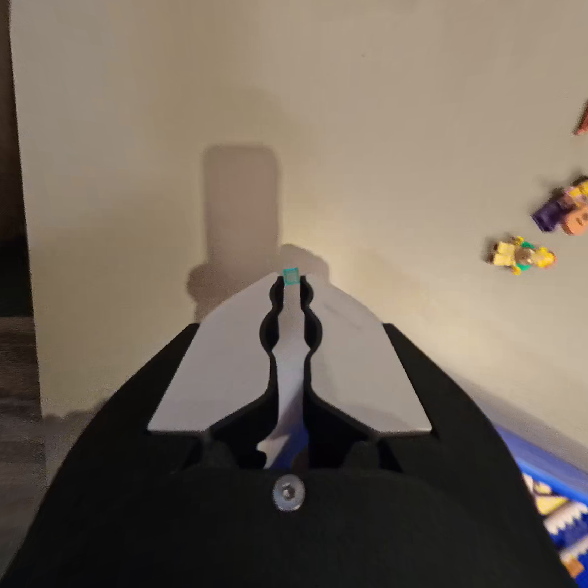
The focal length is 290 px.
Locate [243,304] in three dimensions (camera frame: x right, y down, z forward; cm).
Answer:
(-1.9, 0.4, 10.6)

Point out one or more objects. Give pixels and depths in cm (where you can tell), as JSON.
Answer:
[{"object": "tiny see-through teal tile", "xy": [291, 275]}, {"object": "grey table", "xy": [396, 103], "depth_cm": 18.3}]

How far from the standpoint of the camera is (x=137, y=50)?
16.9cm

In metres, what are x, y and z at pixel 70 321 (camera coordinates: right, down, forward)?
(-0.155, 0.019, 0.198)

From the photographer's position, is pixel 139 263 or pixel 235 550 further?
pixel 139 263

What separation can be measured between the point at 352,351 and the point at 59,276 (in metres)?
0.207

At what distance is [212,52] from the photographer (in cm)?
17.2

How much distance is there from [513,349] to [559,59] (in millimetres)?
197

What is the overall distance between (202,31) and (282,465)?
30.4cm

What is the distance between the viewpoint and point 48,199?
0.596 feet

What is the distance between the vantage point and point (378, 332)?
0.092 meters

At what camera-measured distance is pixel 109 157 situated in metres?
0.179

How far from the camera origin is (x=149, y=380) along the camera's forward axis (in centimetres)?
7.6

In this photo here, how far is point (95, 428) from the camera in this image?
0.211 ft

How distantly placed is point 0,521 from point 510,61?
6.615 feet

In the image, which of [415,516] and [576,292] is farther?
[576,292]

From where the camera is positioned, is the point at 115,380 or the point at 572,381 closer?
the point at 115,380

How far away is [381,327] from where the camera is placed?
94mm
